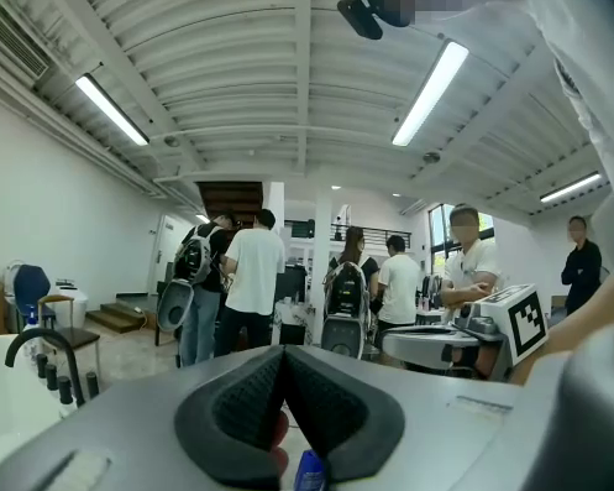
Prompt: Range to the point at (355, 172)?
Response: 2.90 m

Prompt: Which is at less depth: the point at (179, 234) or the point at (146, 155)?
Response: the point at (146, 155)

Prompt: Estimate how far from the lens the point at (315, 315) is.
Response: 2.00 m

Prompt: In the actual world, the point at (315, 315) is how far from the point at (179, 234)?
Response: 4.39 m

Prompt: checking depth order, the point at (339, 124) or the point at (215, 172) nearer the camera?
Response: the point at (339, 124)

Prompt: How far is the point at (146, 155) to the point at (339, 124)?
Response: 3.14 m

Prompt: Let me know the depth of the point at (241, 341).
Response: 2.24 m

